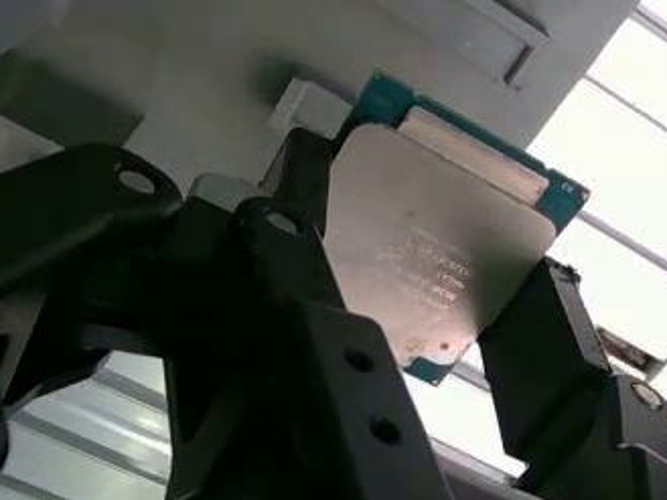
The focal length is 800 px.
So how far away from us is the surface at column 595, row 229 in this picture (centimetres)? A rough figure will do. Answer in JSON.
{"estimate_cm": 27}
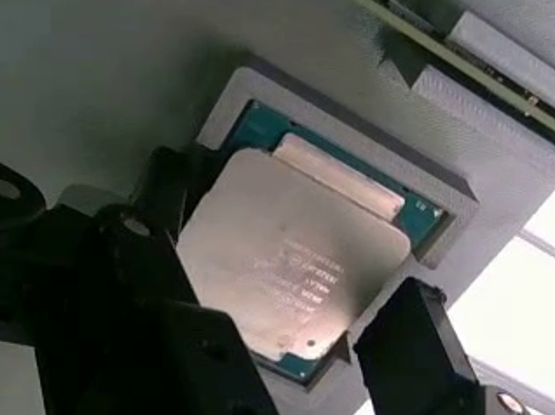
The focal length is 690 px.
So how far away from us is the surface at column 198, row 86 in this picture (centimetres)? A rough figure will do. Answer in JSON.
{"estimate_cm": 14}
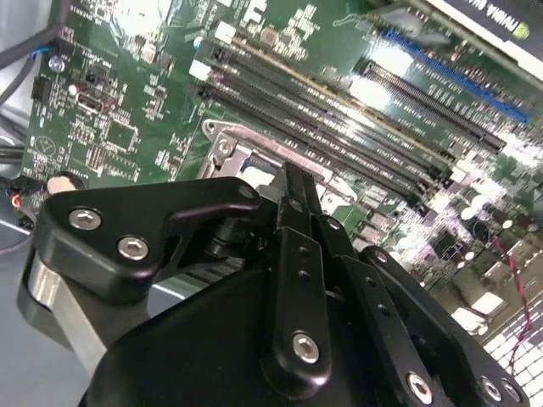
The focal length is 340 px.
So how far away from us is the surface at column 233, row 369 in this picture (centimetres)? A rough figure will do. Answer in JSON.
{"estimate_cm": 6}
